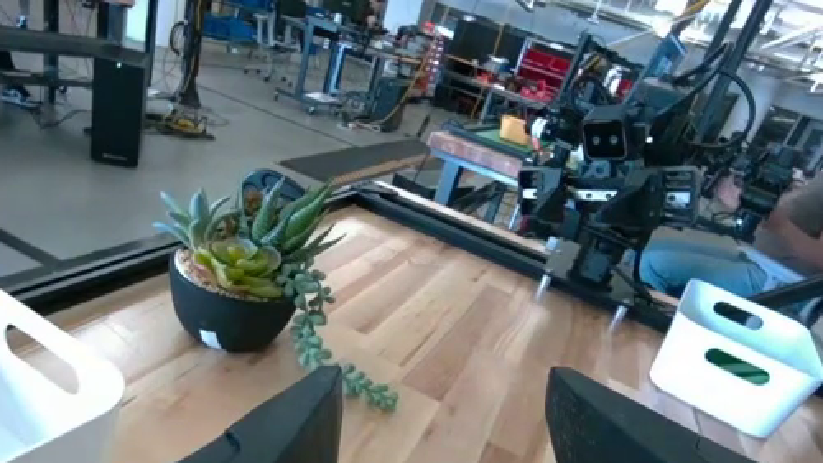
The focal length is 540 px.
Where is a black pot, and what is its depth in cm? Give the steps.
Position in the image: (234, 323)
Endpoints: (172, 294), (277, 333)
Size in the image = √((277 − 172)² + (333 − 294)²) = 112 px
Physical size ≈ 8.0 cm
Depth = focal length × physical size / size in the image = 540 × 8.0 / 112 = 38.6 cm
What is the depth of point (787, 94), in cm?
358.7
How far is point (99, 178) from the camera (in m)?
3.042
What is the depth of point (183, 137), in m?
4.136
